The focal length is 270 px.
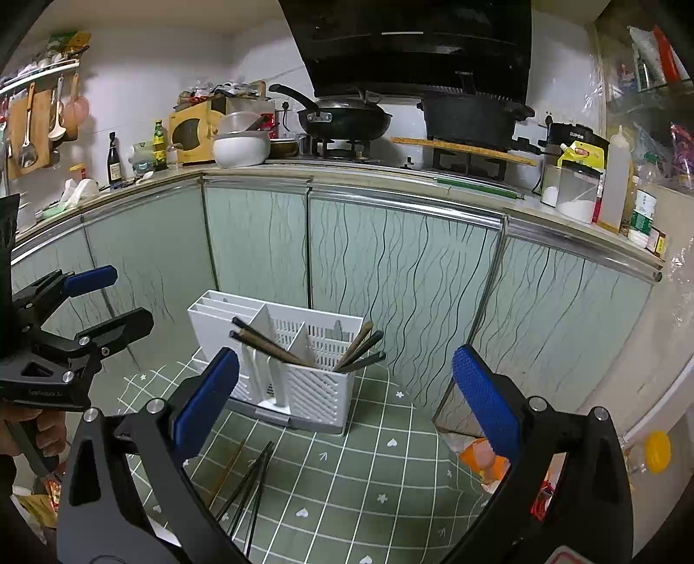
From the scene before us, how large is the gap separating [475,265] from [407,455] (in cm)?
38.3

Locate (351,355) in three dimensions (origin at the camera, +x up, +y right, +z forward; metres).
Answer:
(-0.081, 0.007, 0.267)

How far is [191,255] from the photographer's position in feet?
2.752

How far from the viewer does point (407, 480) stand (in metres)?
0.294

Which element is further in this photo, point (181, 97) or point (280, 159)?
point (181, 97)

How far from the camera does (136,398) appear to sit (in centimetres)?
35.4

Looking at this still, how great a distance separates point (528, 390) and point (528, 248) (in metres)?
0.386

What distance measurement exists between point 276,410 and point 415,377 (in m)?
0.466

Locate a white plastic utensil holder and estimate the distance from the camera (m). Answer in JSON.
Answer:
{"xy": [321, 390], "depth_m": 0.306}

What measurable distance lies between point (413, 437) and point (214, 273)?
90.5 centimetres

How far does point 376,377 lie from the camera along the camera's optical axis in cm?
47.8

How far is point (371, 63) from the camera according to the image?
783mm

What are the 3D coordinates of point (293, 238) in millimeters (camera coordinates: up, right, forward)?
(105, -134, 699)

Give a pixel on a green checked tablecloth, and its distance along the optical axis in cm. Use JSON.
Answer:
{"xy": [381, 469], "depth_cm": 31.3}

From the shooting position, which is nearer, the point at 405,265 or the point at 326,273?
the point at 405,265

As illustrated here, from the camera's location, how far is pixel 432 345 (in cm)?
63.0

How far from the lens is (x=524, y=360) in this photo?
506mm

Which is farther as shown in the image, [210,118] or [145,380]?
[210,118]

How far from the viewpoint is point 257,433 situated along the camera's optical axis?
0.354 m
